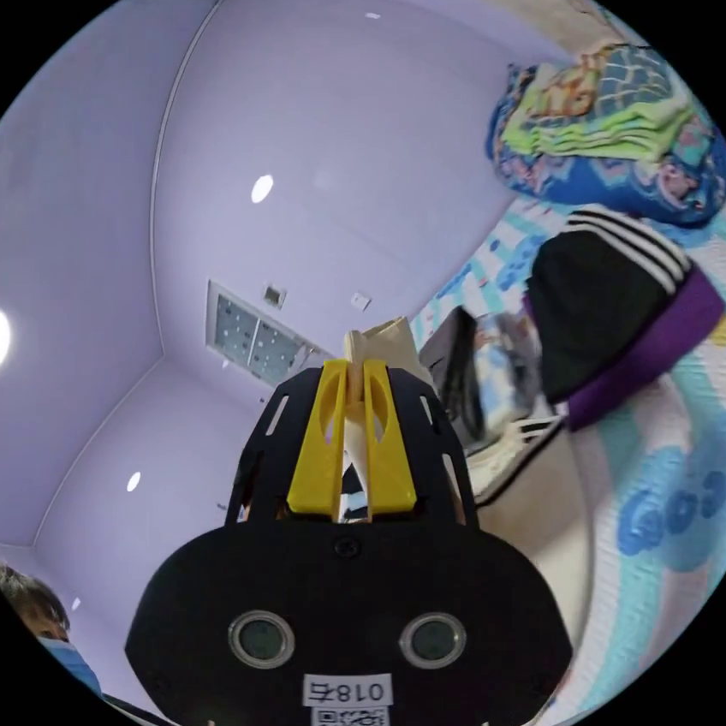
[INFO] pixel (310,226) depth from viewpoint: 49.5 inches
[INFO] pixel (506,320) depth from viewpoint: 22.1 inches
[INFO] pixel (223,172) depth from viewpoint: 43.0 inches
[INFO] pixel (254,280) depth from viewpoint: 63.3 inches
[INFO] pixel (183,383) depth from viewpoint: 105.7 inches
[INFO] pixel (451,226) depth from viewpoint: 42.2 inches
